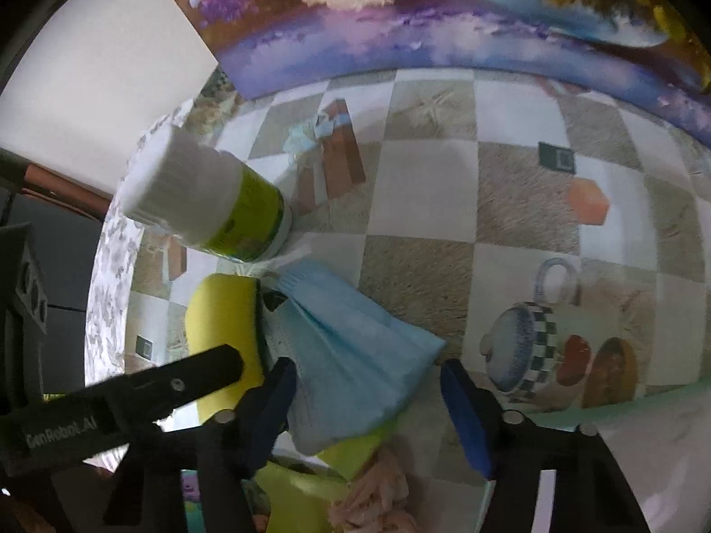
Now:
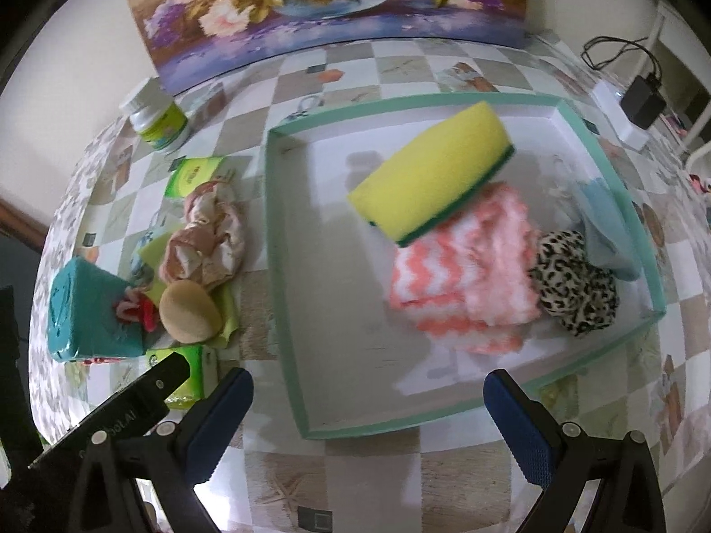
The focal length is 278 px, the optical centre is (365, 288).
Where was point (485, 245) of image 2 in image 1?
out of view
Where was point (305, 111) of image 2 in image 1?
[550, 305]
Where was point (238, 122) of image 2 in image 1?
[404, 264]
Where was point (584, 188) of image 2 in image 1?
out of view
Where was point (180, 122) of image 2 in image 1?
[269, 222]
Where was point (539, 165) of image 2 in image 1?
out of view
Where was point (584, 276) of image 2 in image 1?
out of view
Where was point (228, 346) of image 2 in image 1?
out of view
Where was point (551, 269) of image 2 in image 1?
out of view
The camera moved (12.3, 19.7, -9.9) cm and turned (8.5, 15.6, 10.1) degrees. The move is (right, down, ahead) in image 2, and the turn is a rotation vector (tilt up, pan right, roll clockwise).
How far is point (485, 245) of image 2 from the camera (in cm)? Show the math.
Match in image 1: out of view, so can't triangulate
Depth by eye ≈ 13.4 cm
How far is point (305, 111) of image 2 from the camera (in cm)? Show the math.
Match in image 1: (550, 305)
Lens distortion: too large to triangulate
Depth by eye ≈ 23.9 cm
